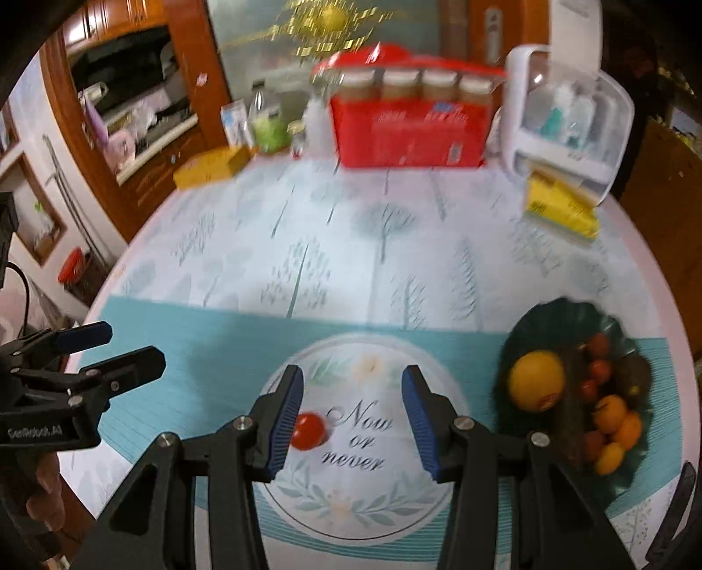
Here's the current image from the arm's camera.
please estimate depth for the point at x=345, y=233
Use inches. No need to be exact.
14 in
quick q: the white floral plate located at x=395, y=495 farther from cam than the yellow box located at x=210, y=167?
No
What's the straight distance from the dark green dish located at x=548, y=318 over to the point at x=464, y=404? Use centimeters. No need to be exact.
13 cm
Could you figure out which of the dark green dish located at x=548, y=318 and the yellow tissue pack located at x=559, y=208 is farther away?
The yellow tissue pack
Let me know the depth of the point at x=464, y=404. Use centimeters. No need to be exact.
21 cm
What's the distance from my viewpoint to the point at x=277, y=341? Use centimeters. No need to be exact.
27 cm
